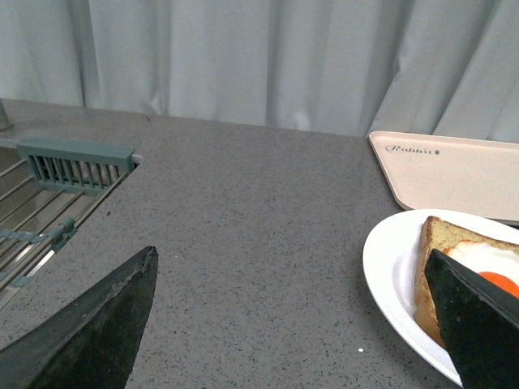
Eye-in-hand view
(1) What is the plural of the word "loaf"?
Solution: Loaves
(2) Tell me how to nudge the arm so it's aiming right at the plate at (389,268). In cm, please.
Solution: 12.1 cm right, 15.1 cm down
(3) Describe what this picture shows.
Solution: A gripper's dark fingers reach over a speckled grey counter with a white plate of toast and egg on the right, a pale board behind it, and a slatted metal rack on the left.
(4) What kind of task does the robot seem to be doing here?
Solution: Handling or serving food
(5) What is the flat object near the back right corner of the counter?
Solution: It is a pale peach board with rounded corners and a small slot, like a cutting board.
